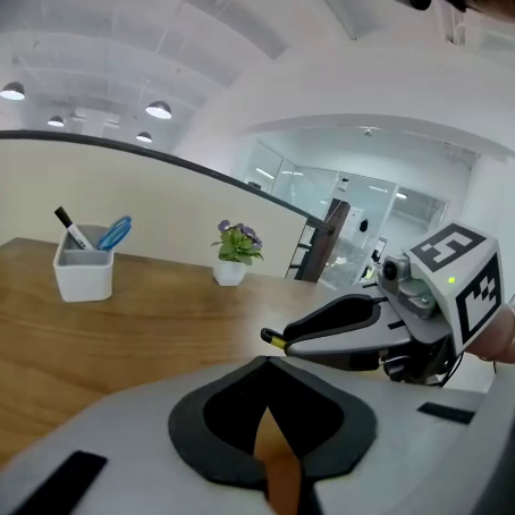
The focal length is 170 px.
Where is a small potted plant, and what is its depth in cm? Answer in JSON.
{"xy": [241, 246], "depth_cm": 34.7}
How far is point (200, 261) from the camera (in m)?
0.65
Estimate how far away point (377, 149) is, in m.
2.44
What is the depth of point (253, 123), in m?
2.11
